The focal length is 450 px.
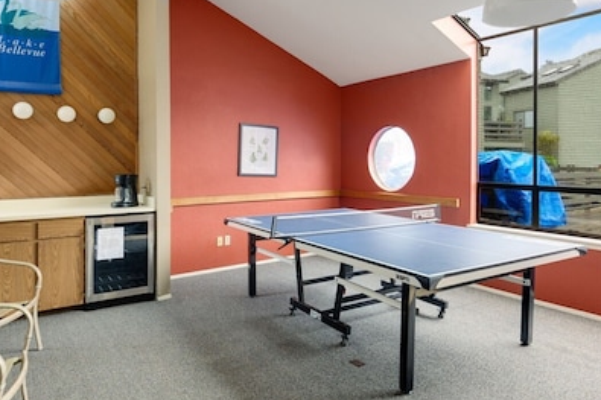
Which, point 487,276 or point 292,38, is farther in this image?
point 292,38

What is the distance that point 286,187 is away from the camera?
20.0 ft

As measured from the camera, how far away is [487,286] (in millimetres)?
4727

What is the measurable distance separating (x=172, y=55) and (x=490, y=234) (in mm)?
3842

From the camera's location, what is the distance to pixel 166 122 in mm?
4354

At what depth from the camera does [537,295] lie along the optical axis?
168 inches

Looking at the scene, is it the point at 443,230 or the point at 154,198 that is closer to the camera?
the point at 443,230

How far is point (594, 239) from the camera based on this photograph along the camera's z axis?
395 cm

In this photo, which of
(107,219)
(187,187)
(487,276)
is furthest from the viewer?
(187,187)

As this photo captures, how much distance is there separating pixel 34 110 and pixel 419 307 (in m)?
4.06

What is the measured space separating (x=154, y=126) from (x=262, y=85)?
6.06 ft

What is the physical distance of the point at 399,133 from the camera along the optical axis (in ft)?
19.9

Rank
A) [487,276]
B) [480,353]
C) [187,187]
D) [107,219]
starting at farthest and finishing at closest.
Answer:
[187,187], [107,219], [480,353], [487,276]

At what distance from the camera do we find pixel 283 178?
19.9 feet

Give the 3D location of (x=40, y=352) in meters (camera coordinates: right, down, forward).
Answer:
(-1.82, 1.05, 3.34)

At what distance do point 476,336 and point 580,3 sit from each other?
10.1ft

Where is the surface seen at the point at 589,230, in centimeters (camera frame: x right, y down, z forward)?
(263, 27, 404)

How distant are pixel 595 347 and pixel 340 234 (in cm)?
202

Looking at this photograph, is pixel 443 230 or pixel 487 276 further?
pixel 443 230

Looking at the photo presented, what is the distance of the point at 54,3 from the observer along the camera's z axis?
14.0 feet

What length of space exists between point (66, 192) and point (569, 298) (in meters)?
4.84

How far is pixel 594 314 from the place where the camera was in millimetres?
3877

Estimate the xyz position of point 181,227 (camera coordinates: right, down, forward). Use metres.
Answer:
(-1.36, 0.30, 5.30)
